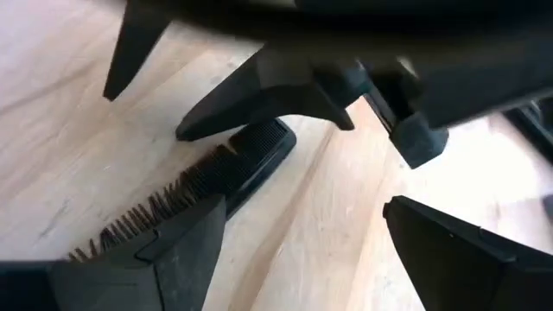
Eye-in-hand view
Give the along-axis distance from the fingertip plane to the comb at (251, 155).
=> 2.6 cm
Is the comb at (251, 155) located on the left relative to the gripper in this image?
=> Yes
